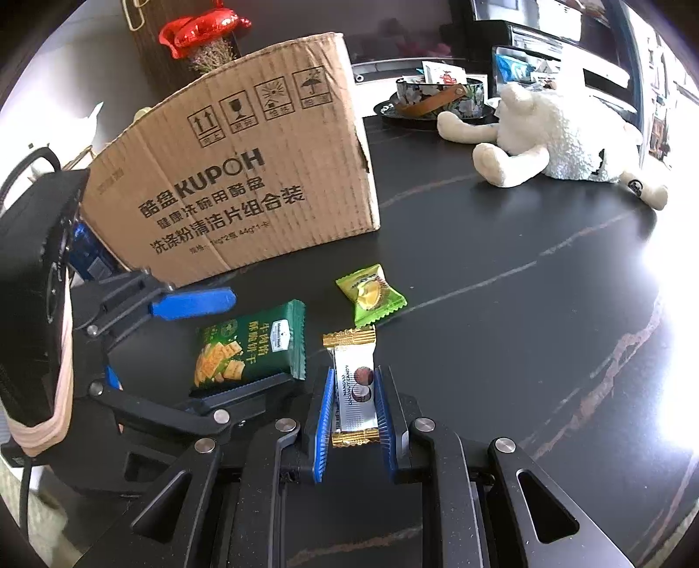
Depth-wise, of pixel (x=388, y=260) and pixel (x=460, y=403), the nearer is pixel (x=460, y=403).
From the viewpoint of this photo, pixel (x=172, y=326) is 199 mm away.
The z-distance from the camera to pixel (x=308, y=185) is 162 mm.
